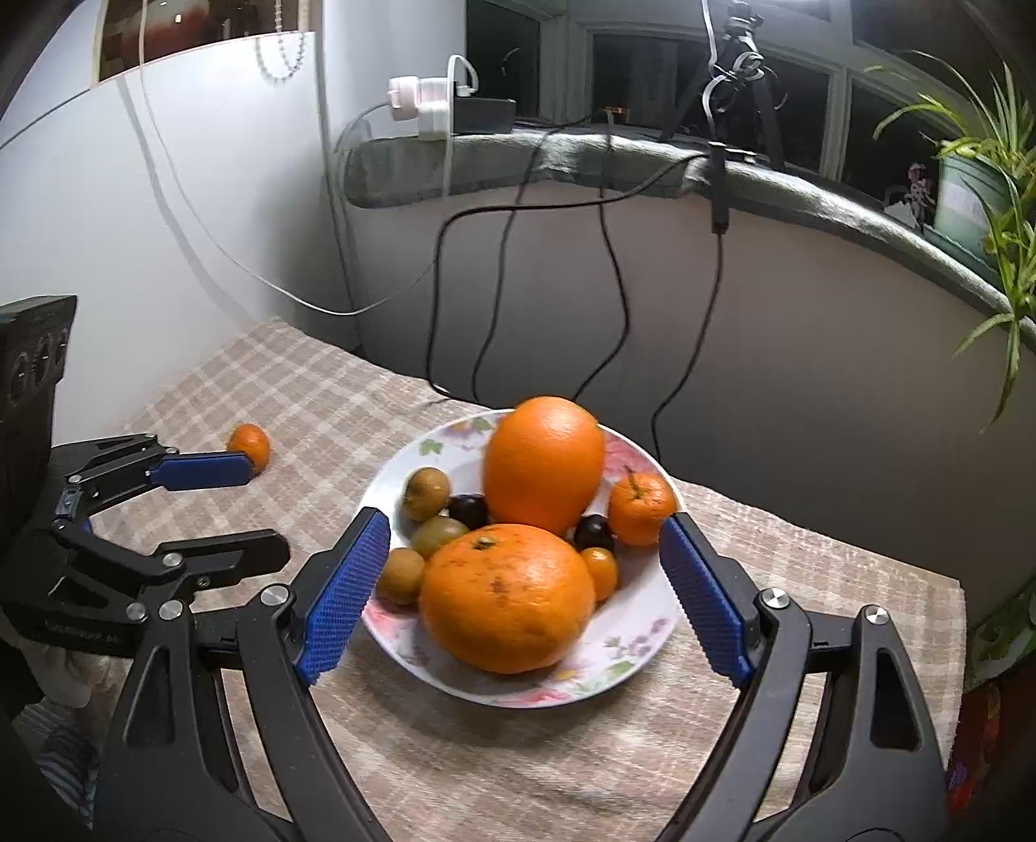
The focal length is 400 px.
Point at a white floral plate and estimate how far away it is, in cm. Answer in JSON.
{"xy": [631, 627], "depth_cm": 16.0}
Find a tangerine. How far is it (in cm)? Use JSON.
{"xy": [505, 598], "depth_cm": 13.0}
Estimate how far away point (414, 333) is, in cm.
51.9
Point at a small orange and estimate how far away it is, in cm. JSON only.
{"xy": [641, 501], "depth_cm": 18.1}
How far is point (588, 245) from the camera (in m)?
0.33
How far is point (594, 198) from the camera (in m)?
0.29
